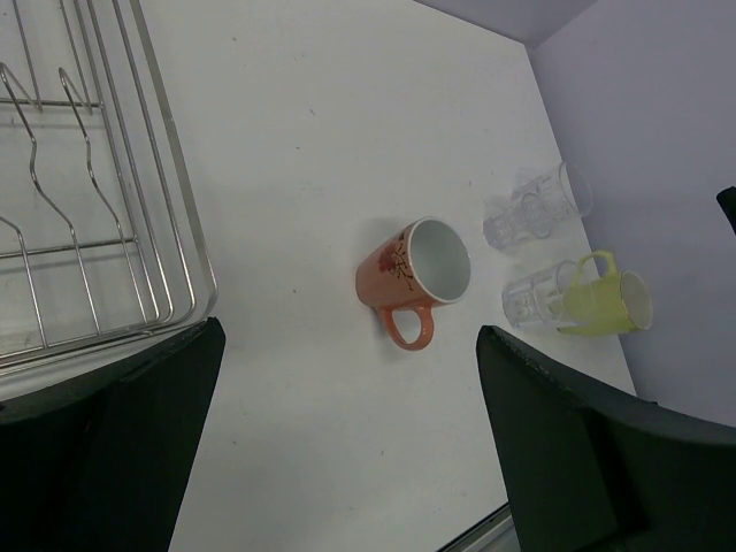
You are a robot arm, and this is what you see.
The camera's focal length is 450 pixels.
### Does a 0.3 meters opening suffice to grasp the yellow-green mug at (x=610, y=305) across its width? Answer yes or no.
yes

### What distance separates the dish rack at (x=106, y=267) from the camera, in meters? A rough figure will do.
Depth: 0.34 meters.

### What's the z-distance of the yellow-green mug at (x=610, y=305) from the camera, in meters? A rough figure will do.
That's 0.59 meters.

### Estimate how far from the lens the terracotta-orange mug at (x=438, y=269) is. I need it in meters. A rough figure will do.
Around 0.45 meters.

